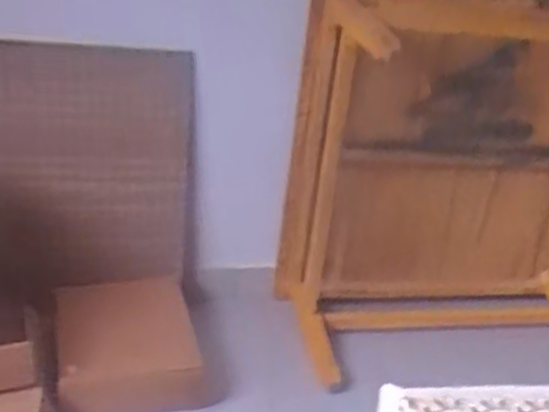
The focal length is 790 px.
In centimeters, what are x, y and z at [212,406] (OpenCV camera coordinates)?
(-11.5, 37.2, 147.9)

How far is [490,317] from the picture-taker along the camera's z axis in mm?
1815

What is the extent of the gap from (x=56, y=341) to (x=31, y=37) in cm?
56.3

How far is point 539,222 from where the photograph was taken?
1.849 metres

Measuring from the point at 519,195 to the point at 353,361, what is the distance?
54.9cm

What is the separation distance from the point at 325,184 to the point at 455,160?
304 millimetres

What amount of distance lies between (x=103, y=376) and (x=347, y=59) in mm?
747

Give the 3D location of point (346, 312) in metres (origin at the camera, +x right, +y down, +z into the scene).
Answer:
(0.165, 0.244, 1.799)

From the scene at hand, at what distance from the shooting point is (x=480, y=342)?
1.811 metres

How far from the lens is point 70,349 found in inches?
58.38

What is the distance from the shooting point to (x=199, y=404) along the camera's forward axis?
1482 mm

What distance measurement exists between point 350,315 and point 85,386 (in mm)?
620

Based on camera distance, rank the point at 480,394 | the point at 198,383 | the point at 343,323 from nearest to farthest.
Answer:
the point at 480,394 < the point at 198,383 < the point at 343,323

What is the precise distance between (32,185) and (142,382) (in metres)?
0.505

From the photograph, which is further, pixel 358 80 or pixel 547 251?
pixel 547 251

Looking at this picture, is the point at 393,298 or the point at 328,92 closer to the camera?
the point at 328,92

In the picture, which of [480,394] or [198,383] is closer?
[480,394]

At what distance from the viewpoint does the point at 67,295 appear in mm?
1557

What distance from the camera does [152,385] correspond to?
1.484 m

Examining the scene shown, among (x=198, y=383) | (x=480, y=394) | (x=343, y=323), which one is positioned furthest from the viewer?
(x=343, y=323)

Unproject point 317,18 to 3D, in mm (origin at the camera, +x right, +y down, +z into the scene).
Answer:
(81, -355, 1482)

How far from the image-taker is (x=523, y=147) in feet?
5.615

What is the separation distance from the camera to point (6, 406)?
1310 millimetres
